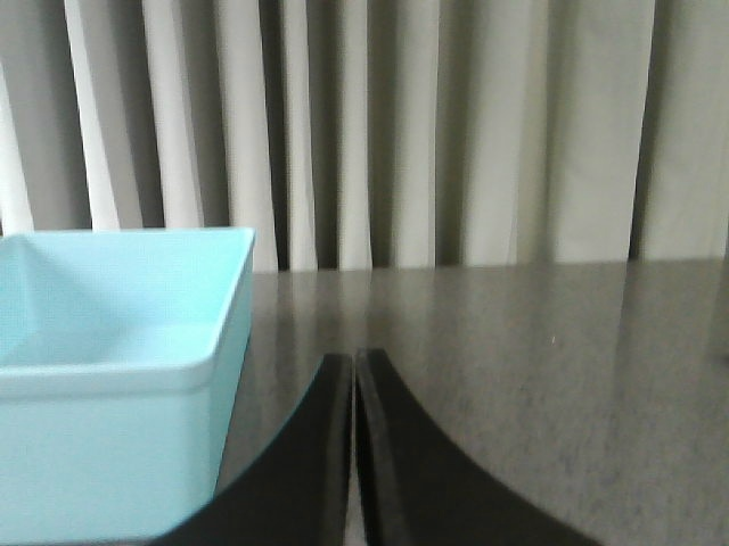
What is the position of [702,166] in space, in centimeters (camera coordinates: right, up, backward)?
(47.5, 11.4, -79.4)

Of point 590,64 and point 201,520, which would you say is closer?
point 201,520

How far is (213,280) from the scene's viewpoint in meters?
0.581

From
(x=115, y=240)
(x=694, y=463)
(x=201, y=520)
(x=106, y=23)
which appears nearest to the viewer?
(x=201, y=520)

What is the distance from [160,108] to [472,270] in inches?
18.46

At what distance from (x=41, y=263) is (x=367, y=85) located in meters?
0.430

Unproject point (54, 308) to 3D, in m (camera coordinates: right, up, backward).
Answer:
(-0.314, -0.062, -0.568)

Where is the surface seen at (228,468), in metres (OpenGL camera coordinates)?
(-0.089, -0.143, -0.365)

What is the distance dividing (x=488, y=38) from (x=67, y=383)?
644 mm

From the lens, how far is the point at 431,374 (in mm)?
482

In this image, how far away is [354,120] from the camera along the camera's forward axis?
28.95 inches

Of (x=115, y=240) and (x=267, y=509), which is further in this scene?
(x=115, y=240)

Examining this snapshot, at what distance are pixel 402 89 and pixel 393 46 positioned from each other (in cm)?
5.8

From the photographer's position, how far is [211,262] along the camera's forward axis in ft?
1.890

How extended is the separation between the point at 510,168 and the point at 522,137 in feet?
0.150

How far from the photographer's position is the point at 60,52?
2.389ft

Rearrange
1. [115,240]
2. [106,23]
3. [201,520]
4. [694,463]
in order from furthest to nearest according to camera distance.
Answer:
[106,23] → [115,240] → [694,463] → [201,520]

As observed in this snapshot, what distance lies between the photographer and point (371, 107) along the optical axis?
755 mm

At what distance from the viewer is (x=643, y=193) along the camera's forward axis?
31.89 inches

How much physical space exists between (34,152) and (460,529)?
0.805 m

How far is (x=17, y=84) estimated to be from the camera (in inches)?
27.29

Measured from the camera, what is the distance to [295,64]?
711mm

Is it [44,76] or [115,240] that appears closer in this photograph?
[115,240]
